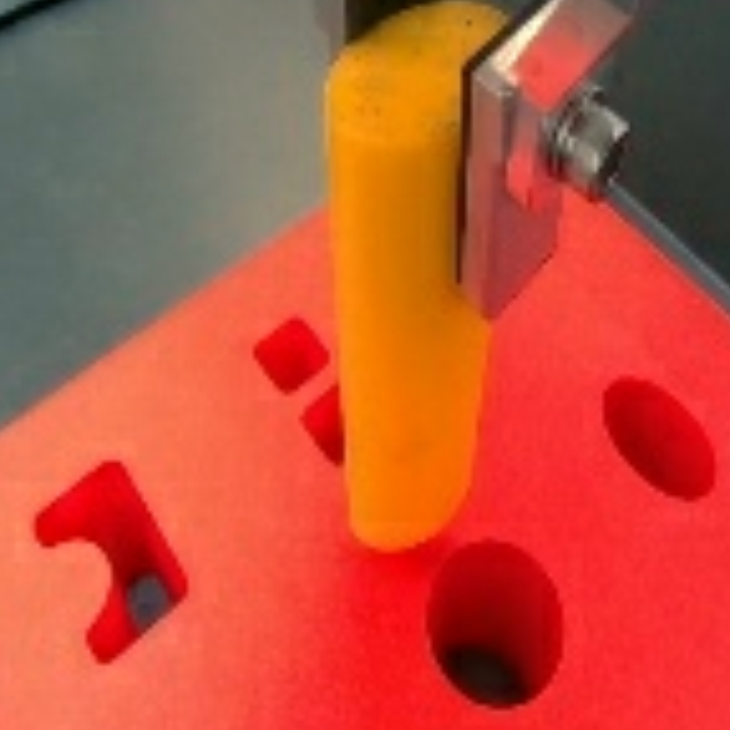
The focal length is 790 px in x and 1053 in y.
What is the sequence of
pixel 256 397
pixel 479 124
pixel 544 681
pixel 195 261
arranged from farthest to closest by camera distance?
pixel 195 261 → pixel 256 397 → pixel 544 681 → pixel 479 124

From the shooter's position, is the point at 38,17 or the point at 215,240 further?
the point at 38,17

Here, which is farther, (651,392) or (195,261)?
(195,261)

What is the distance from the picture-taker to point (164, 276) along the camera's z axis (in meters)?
0.329

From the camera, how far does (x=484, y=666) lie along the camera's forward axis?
0.790 feet

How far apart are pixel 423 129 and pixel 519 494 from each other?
0.389 feet

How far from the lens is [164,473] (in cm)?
22.3

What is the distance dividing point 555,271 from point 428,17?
0.140m

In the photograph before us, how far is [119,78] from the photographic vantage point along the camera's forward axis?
394mm

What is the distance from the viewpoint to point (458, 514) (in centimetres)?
21.7

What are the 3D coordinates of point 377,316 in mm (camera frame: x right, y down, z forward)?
(2, -7, 146)

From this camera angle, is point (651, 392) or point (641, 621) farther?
point (651, 392)

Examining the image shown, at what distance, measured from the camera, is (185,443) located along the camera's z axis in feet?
0.748

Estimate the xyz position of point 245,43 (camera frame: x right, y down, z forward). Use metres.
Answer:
(-0.061, -0.124, 0.409)

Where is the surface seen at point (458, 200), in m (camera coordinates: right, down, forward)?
(0.015, -0.020, 0.129)

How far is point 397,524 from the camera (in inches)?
7.45

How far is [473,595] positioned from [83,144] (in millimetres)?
249

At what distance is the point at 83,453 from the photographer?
0.227 meters

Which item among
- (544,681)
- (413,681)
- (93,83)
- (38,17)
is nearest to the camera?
(413,681)

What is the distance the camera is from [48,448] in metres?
0.227

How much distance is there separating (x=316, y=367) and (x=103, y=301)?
0.113 metres

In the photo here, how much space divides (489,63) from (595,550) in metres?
0.131

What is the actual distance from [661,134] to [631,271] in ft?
0.308
